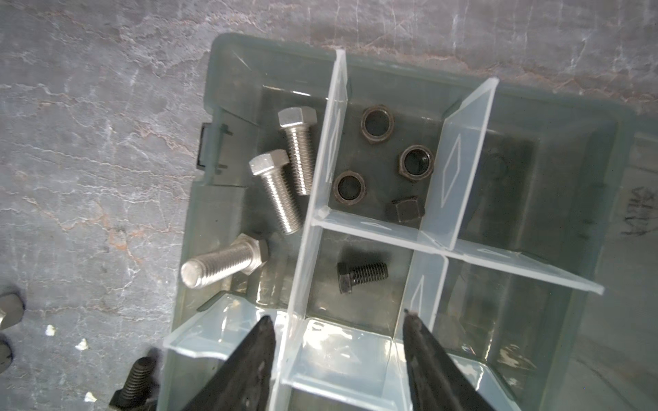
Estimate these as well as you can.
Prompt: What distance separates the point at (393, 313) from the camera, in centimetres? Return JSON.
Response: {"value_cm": 15.8}

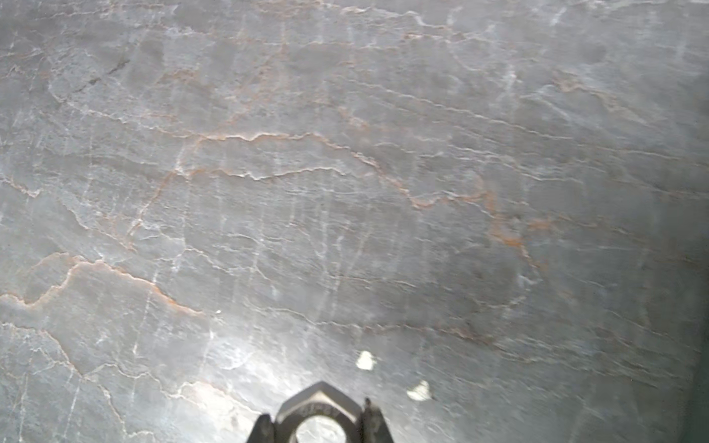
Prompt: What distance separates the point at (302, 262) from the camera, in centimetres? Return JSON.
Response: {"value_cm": 17.9}

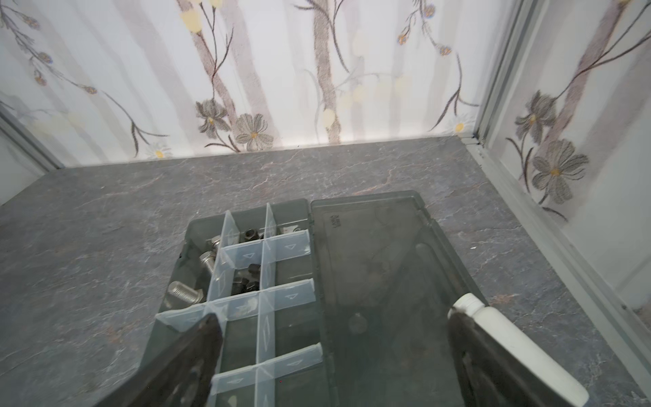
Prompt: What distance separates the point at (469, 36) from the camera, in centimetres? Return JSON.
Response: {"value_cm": 47.5}

